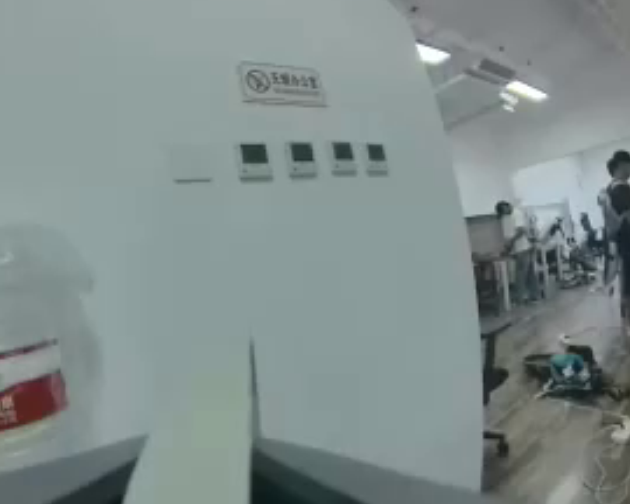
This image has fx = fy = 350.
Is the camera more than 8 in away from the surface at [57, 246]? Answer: Yes
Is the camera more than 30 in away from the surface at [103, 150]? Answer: No
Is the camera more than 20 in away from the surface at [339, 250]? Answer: Yes
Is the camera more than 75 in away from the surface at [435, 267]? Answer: No
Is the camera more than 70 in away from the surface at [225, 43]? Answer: No
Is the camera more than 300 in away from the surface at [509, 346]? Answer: No
